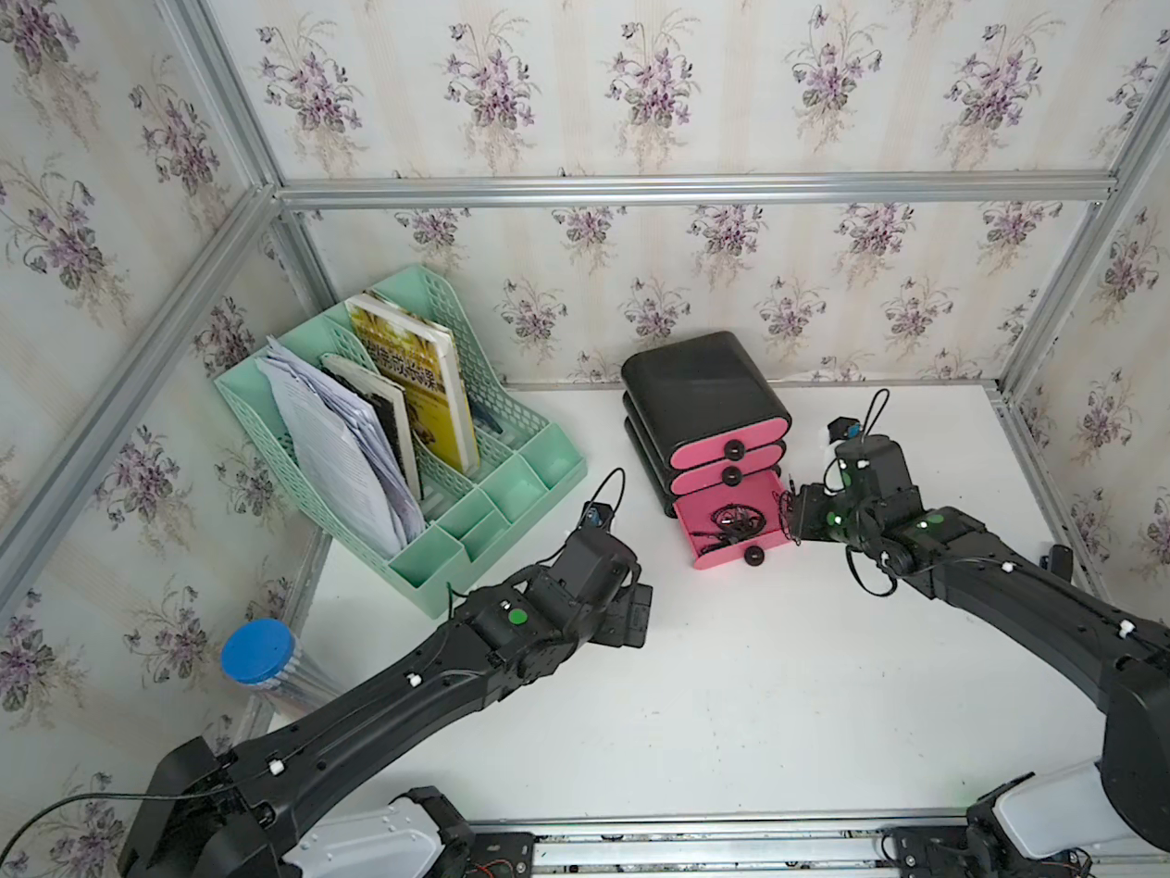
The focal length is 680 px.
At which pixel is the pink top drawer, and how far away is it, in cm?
(696, 455), 93.0 cm
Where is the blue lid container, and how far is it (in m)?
(273, 663), 0.702 m
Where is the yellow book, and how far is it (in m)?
(424, 356), 0.922 m
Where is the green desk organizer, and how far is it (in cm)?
(399, 427), 95.4 cm
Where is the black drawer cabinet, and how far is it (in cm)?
(678, 391), 99.7 cm
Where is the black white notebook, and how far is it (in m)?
(388, 400), 0.921 m
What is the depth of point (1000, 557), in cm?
57.8
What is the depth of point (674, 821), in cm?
79.2
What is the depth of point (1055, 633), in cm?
50.2
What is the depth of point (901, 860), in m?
0.749
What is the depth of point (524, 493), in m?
1.057
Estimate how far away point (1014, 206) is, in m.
1.018
